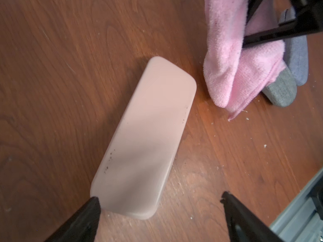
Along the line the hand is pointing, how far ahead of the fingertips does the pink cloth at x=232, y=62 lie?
3.7 inches
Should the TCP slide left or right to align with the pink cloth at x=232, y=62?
right
